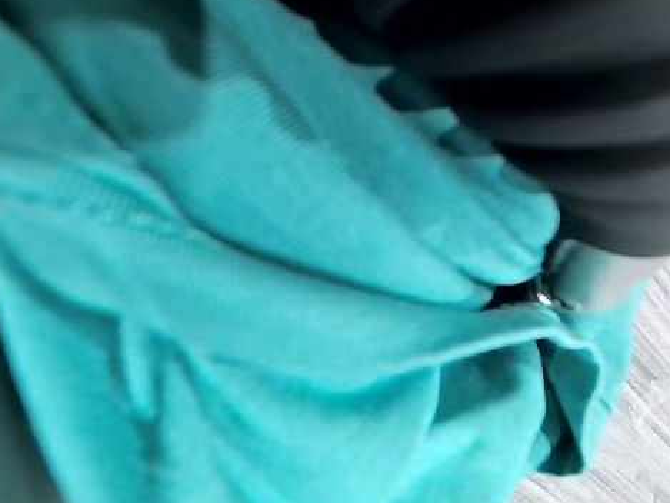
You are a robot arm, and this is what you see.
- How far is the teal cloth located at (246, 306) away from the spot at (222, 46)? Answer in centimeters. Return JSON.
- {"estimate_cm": 5}
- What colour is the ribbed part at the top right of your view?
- It is black or very dark grey.
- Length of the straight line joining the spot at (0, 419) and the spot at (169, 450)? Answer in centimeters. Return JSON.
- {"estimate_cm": 3}
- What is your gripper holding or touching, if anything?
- The gripper appears to be touching the bunched fabric near its tip, though it's unclear whether it has a firm grip.
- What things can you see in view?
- I can see a crumpled knit-like cloth, a dark ribbed object with a lighter tip, and a streaky surface underneath.
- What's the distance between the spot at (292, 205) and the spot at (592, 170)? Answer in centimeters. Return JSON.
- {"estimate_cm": 6}
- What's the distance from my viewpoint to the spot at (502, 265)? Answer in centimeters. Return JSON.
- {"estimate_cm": 9}
